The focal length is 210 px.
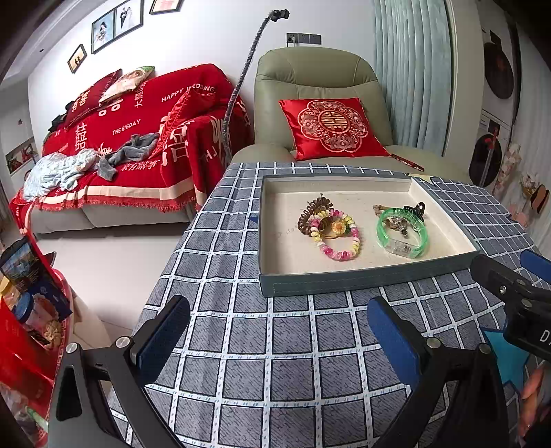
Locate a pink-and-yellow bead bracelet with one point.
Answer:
(339,238)

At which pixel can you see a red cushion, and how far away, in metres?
(331, 128), 0.791 metres

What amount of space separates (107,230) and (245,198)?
4.940ft

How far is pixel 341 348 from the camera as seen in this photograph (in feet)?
0.522

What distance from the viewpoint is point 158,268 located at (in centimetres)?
96.9

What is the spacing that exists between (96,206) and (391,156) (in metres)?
1.550

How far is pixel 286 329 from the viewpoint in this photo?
178 mm

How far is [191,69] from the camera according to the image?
104.1 centimetres

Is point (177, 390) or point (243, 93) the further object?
point (243, 93)

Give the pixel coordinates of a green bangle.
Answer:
(401, 231)

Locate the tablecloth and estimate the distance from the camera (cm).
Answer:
(276, 379), 14.2 cm

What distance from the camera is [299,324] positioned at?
181mm

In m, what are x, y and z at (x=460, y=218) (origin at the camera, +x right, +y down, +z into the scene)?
(0.353, -0.033, 0.297)

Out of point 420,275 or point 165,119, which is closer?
point 420,275

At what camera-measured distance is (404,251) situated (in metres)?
0.227

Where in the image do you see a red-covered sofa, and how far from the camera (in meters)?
(129, 113), 1.105 meters

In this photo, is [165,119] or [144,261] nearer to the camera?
[144,261]

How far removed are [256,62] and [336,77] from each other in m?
0.618

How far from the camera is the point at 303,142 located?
80.5cm

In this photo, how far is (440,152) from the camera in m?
0.822

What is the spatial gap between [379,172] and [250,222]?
0.335 m

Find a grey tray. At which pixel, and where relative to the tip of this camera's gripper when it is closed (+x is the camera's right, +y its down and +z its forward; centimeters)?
[362, 281], offset (8.3, 1.0, 6.4)

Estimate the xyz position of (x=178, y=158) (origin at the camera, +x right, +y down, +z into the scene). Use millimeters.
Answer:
(-397, -308, 739)
